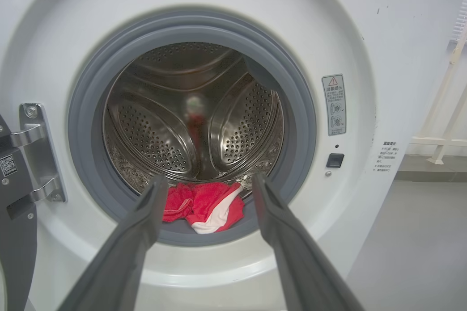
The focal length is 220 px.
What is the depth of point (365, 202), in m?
0.338
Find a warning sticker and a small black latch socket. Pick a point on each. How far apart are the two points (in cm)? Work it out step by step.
Warning sticker: at (333, 81), depth ≈ 27.4 cm
Small black latch socket: at (335, 157), depth ≈ 32.1 cm
Gap in the image plane ≈ 10.1 cm
Depth gap = 32.1 - 27.4 = 4.7 cm
Straight-line distance = √(gap in the image plane² + depth gap²) = √(10.1² + 4.7²) = 11.1 cm
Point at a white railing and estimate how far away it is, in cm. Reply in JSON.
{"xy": [446, 141], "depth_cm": 135.6}
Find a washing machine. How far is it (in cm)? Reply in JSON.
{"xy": [102, 88], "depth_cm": 25.9}
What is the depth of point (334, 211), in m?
0.350
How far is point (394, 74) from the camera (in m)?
0.256
